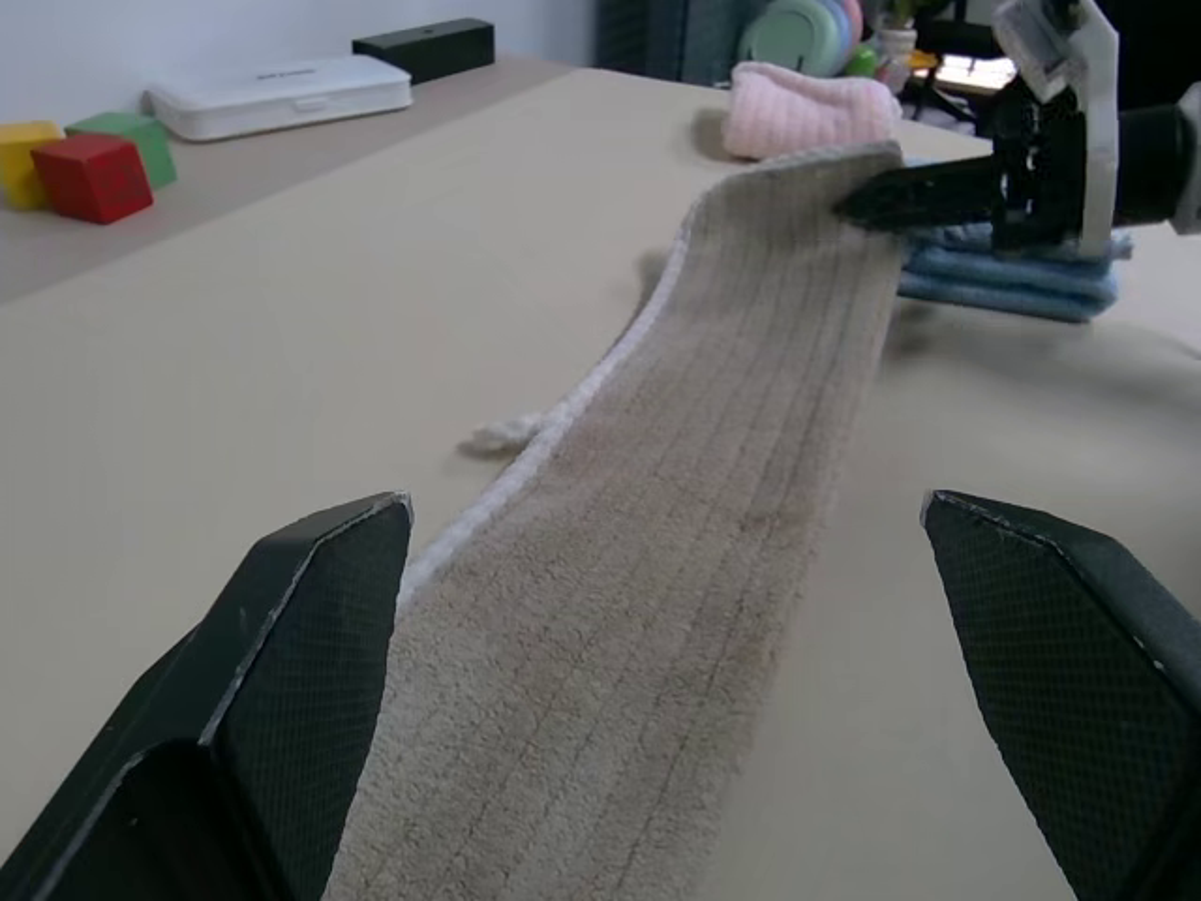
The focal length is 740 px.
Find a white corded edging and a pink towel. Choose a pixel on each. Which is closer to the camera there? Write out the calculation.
White corded edging: pixel (573, 404), depth ≈ 29.3 cm
Pink towel: pixel (785, 111), depth ≈ 57.2 cm
Compare the depths: 29.3 < 57.2
Closer to the camera: white corded edging
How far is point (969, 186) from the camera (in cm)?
32.4
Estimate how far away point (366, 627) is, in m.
0.084
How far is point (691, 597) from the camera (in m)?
0.214
